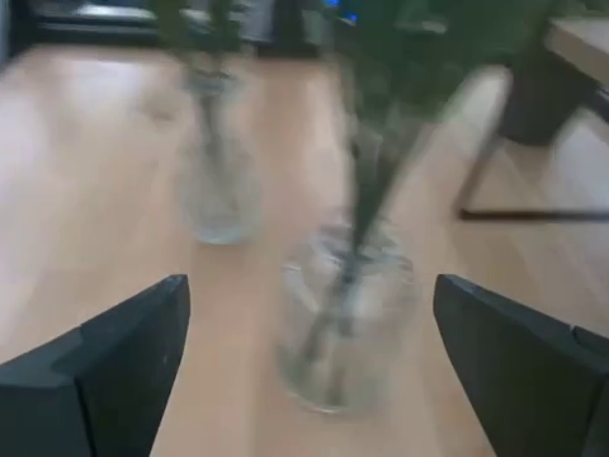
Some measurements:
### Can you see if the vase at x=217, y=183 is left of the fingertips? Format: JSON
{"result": true}

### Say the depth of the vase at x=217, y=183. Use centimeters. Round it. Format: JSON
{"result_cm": 27}

